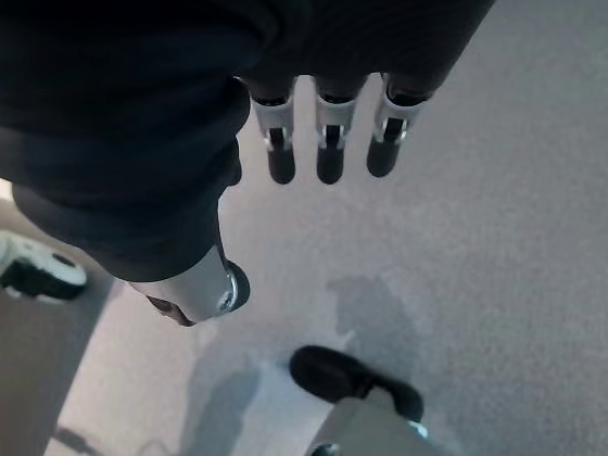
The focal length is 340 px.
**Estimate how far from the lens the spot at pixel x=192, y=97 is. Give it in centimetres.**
5.3 centimetres

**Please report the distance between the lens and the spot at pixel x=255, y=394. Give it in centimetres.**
48.4 centimetres

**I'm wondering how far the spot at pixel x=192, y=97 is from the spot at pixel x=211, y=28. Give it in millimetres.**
10 millimetres

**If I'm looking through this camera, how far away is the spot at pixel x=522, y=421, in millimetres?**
432 millimetres

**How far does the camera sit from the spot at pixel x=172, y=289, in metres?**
0.104 metres

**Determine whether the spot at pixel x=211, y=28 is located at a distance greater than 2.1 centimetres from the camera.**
yes

